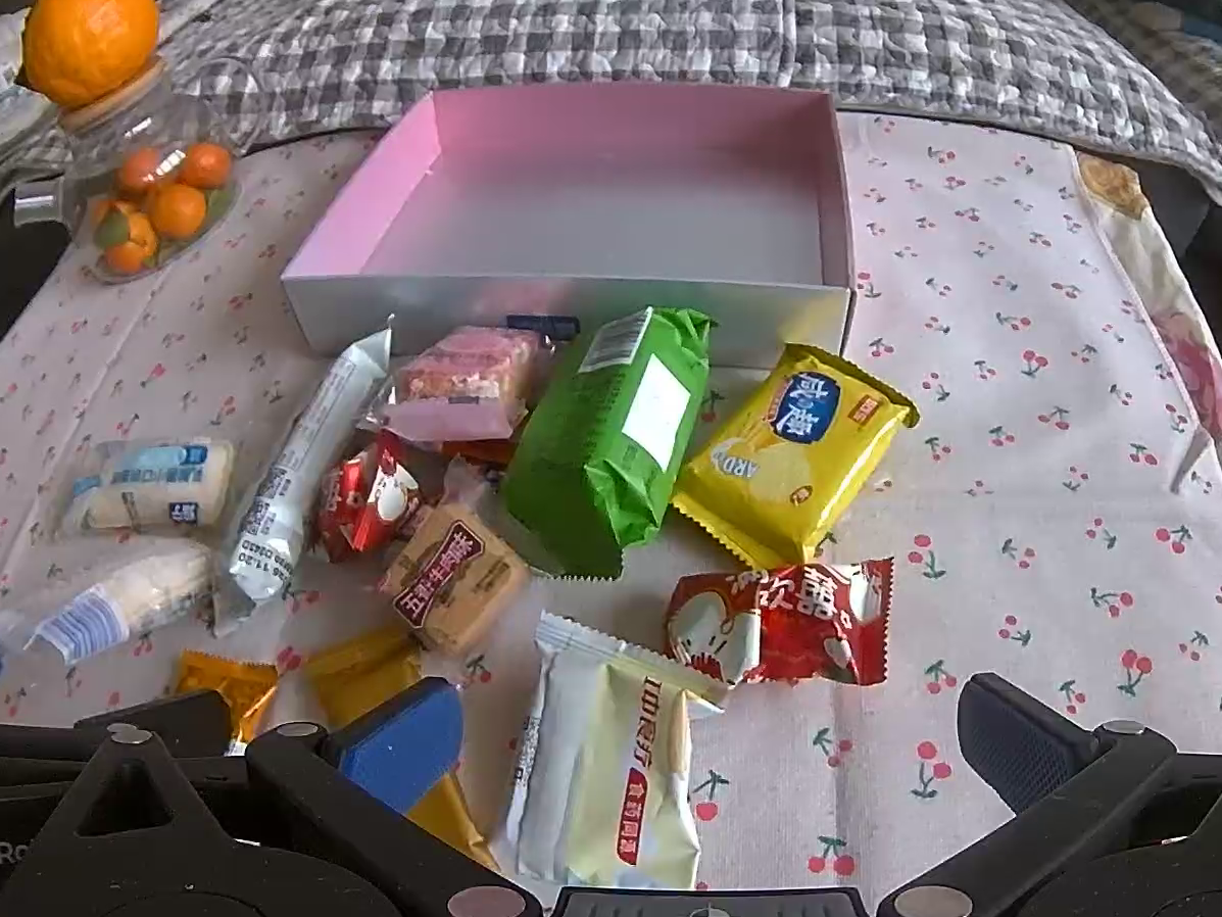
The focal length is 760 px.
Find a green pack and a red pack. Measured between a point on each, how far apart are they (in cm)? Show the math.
Green pack: pixel (614, 435), depth ≈ 23.1 cm
Red pack: pixel (782, 626), depth ≈ 22.2 cm
Offset in the image plane ≈ 7.6 cm
Depth offset = 23.1 - 22.2 = 0.9 cm
Distance = √(offset in the image plane² + depth offset²) = √(7.6² + 0.9²) = 7.7 cm
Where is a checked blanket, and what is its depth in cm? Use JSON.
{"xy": [607, 29], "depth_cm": 42.6}
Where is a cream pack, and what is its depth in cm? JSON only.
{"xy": [607, 773], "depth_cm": 20.1}
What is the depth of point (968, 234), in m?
0.383
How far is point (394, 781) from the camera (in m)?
0.096
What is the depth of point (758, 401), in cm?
27.6
